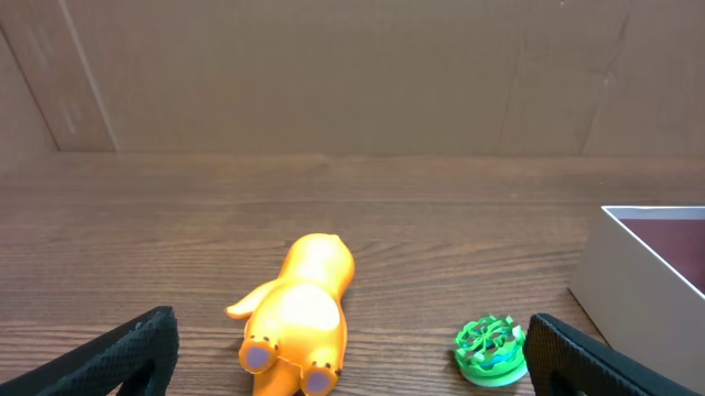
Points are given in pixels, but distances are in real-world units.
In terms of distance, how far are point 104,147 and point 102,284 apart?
37.9 cm

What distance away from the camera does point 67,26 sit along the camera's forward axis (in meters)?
0.51

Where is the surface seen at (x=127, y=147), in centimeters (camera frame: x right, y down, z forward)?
(-39.4, -8.9, 61.4)

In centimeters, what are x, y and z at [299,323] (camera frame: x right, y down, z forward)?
(-3.3, 7.5, 21.4)

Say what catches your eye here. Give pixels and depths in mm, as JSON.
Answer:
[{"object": "orange plush toy", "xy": [297, 319], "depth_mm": 215}, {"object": "green spinner", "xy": [491, 351], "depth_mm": 239}]

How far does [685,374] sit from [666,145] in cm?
54.4

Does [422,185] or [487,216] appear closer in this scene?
[487,216]

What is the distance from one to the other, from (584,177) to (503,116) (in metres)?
0.15

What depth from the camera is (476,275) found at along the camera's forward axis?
1.156 ft

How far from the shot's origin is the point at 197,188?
506mm

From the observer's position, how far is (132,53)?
20.89 inches

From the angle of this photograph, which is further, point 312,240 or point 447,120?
point 447,120

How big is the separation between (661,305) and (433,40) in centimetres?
42.2

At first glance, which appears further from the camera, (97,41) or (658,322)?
(97,41)

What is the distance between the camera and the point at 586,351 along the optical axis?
0.07 meters

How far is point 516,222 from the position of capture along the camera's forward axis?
0.43 meters

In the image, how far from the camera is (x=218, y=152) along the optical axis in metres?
0.61

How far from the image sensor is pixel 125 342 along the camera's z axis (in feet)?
0.24
